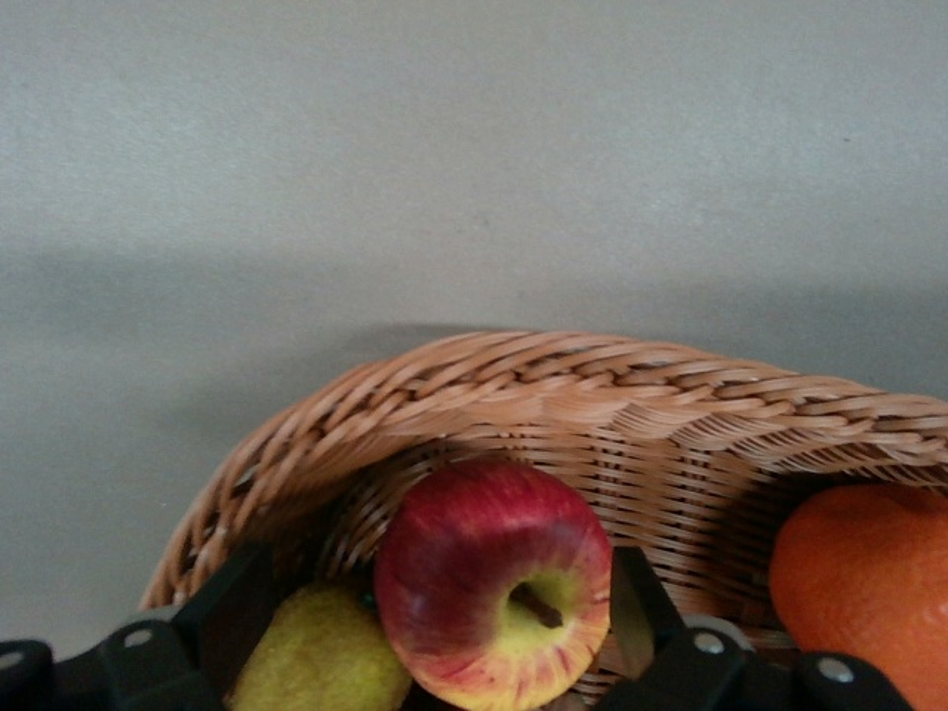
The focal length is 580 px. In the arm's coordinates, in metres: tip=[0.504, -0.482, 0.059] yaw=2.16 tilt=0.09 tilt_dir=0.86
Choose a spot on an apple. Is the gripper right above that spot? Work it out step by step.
Apple: pixel (495, 554)
Going straight down, the gripper lands at: (442, 578)
Offset right in the picture ≈ 0.016 m
Offset up in the picture ≈ 0.011 m
Picture right, in the arm's axes = (cos(yaw), sin(yaw)) = (cos(2.16), sin(2.16)) = (-0.556, 0.831)
Picture up, in the arm's axes = (-sin(yaw), cos(yaw)) = (-0.831, -0.556)
Move = offset right × picture right + offset up × picture up = 0.016 × (-0.556, 0.831) + 0.011 × (-0.831, -0.556) = (-0.018, 0.007) m
Target = tip + move = (0.504, -0.482) + (-0.018, 0.007) = (0.486, -0.475) m
Distance to move = √((-0.018)² + 0.007²) = 0.019 m
Lined up (within 0.02 m)? 0.019 < 0.02, so yes
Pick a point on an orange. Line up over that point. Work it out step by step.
Orange: pixel (861, 554)
Going straight down, the gripper lands at: (442, 578)
Offset right in the picture ≈ 0.130 m
Offset up in the picture ≈ -0.002 m
Picture right, in the arm's axes = (cos(yaw), sin(yaw)) = (cos(2.16), sin(2.16)) = (-0.556, 0.831)
Picture up, in the arm's axes = (-sin(yaw), cos(yaw)) = (-0.831, -0.556)
Move = offset right × picture right + offset up × picture up = 0.130 × (-0.556, 0.831) + (-0.002) × (-0.831, -0.556) = (-0.071, 0.109) m
Target = tip + move = (0.504, -0.482) + (-0.071, 0.109) = (0.433, -0.373) m
Distance to move = √((-0.071)² + 0.109²) = 0.130 m
Lined up already (within 0.02 m)? 0.130 ≥ 0.02, so no
